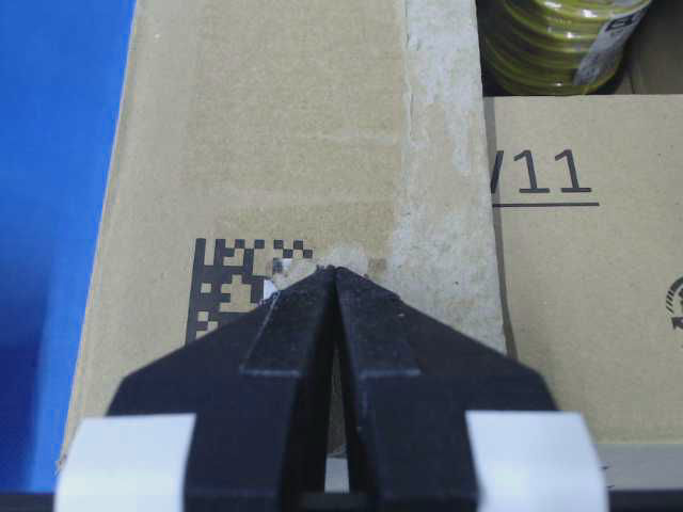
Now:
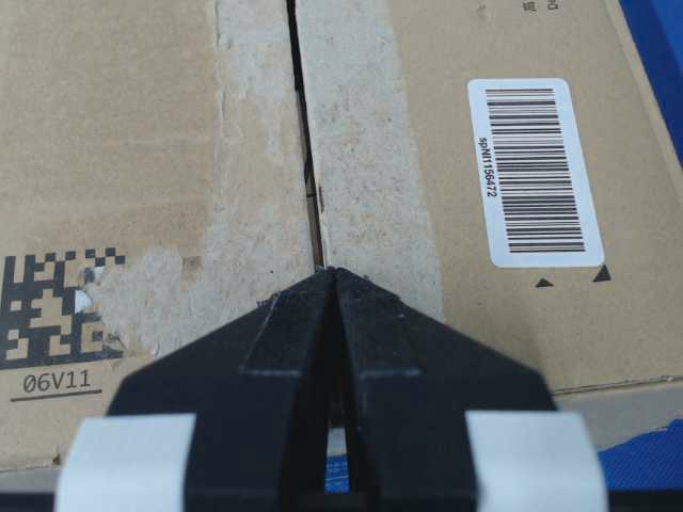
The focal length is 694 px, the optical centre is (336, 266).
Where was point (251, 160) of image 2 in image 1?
[437, 167]
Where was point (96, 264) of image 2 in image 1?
[284, 255]
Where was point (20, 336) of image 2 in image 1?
[210, 319]
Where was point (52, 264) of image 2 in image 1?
[242, 250]
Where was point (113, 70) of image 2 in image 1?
[302, 62]
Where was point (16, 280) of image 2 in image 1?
[206, 262]
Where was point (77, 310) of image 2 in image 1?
[265, 300]
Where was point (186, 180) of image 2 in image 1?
[372, 181]
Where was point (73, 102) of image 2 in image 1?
[262, 90]
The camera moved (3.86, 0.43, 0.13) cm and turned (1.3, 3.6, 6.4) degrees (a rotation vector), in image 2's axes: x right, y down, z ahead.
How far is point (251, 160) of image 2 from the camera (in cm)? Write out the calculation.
In image 1: (437, 167)
Lens distortion: small
Corrected for the turn = (437, 167) rotated by (-1.3, -3.6, -6.4) degrees = (382, 175)
Shift in x = 382 - 251 = 131 px
Pixels from centre = 382 - 336 = 46 px
Depth = (focal length * move right - pixels from centre * move ahead) / shift = (694 * 3.86 - 46 * 0.13) / 131 = (2678.84 - 5.98) / 131 = 2672.86 / 131 = 20.4 cm
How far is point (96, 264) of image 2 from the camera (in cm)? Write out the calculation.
In image 1: (284, 255)
Lens distortion: small
Corrected for the turn = (284, 255) rotated by (-1.3, -3.6, -6.4) degrees = (240, 279)
Shift in x = 240 - 96 = 144 px
Pixels from centre = 240 - 336 = -96 px
Depth = (focal length * move right - pixels from centre * move ahead) / shift = (694 * 3.86 - (-96) * 0.13) / 144 = (2678.84 - (-12.48)) / 144 = 2691.32 / 144 = 18.7 cm
